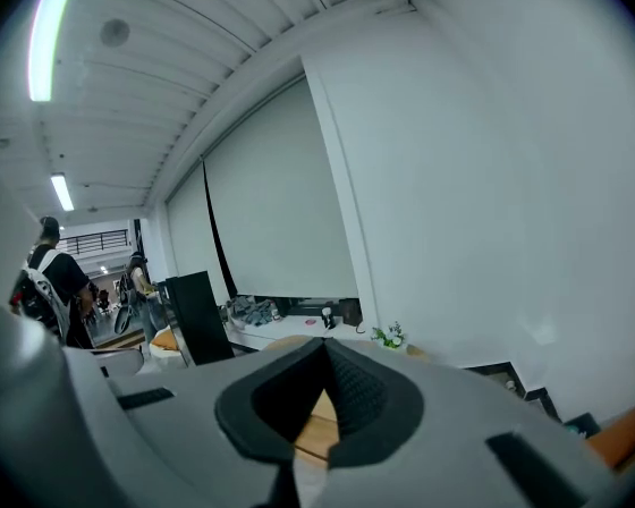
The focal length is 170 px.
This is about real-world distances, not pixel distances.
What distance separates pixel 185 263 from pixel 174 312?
6.432 feet

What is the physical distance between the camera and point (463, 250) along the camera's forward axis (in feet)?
2.33

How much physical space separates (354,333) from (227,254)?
170.1 cm

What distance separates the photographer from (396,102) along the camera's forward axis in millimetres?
719

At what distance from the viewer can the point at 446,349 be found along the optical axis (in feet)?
2.68

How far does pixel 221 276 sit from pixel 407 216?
7.137ft

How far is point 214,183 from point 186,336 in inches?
68.24

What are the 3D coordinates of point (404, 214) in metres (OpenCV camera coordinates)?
(0.460, -0.210, 0.835)

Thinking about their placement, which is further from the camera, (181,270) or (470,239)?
(181,270)

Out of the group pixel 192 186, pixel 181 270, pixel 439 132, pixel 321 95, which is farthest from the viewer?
pixel 181 270

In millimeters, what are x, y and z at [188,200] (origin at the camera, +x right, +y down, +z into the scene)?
(-2008, -837, 2257)

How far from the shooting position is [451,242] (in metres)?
0.74

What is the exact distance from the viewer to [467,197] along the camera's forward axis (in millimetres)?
658

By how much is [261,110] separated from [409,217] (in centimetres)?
170.4

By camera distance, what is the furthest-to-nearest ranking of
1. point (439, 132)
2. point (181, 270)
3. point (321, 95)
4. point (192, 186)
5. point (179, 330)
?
point (181, 270) → point (192, 186) → point (179, 330) → point (321, 95) → point (439, 132)

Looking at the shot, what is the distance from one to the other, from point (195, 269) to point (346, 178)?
2726 mm

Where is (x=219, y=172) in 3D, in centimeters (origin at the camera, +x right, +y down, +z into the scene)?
(-118.9, -97.7, 180.4)

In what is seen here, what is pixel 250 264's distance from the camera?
5.817 feet

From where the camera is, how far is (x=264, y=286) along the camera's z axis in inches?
67.51

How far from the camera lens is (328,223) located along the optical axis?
4.015 ft

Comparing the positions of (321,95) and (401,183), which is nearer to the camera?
(401,183)

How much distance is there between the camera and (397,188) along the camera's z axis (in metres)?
0.83

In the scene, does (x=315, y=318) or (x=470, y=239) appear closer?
(x=470, y=239)
